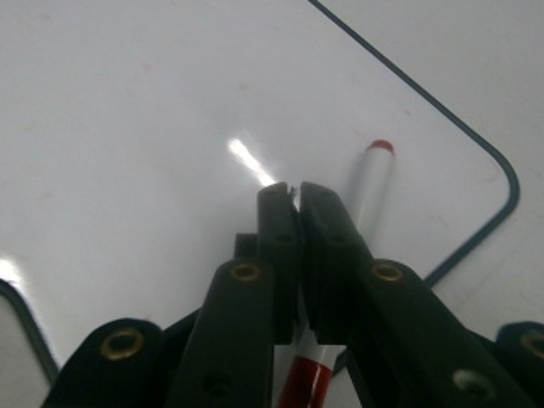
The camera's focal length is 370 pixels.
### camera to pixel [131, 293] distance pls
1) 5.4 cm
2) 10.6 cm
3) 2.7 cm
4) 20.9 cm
2)

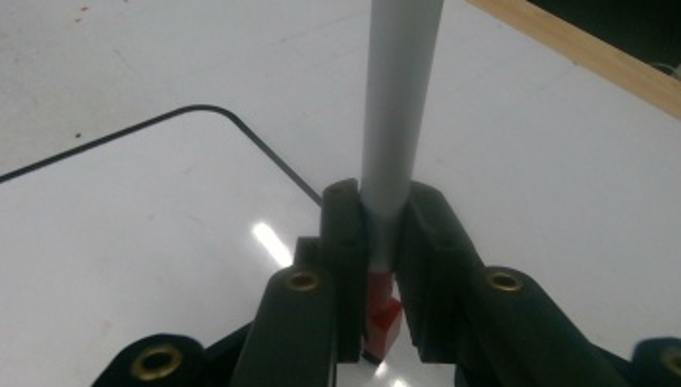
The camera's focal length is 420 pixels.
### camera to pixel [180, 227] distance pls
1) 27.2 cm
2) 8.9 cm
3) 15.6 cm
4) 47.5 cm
3)

